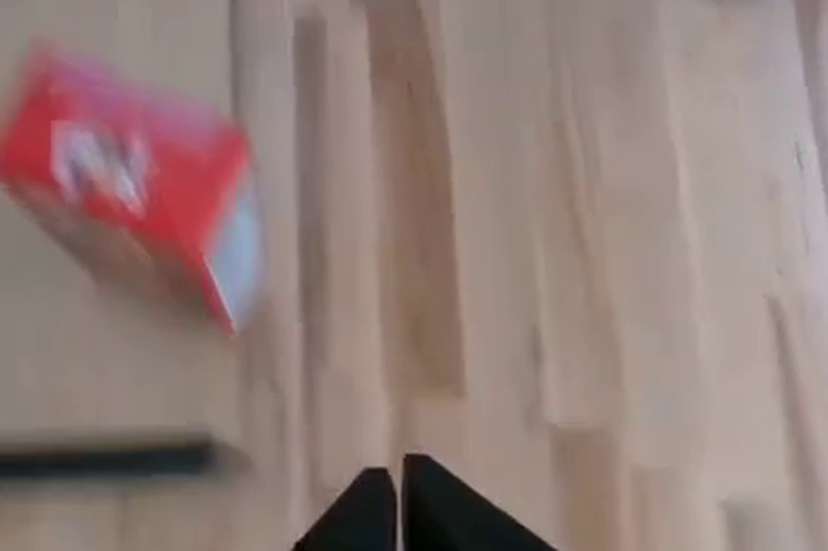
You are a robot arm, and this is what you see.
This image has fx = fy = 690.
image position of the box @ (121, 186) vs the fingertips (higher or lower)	higher
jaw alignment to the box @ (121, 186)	left by 7.5 cm, up by 3.4 cm
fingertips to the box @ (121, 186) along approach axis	11.6 cm
